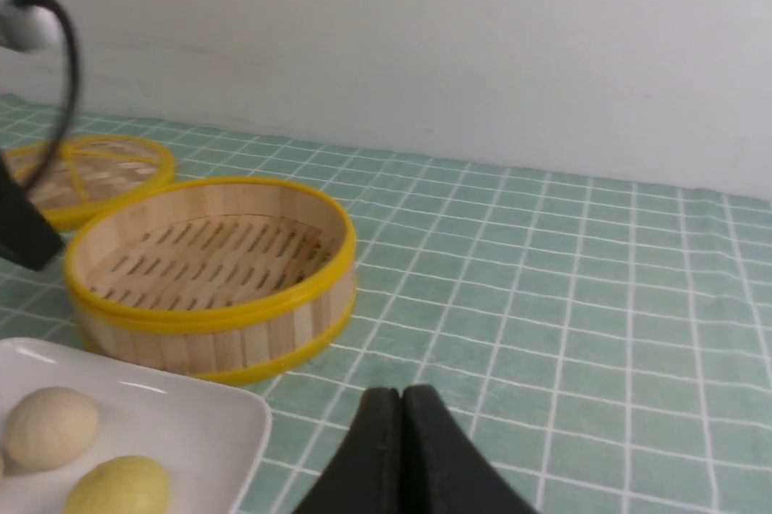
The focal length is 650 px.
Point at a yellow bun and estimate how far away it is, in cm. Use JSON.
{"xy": [123, 487], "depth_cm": 33.4}
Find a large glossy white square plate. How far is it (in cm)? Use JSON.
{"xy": [184, 421], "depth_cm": 42.7}
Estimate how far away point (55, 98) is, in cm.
100.6
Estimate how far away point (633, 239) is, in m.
0.657
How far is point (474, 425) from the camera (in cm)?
44.4
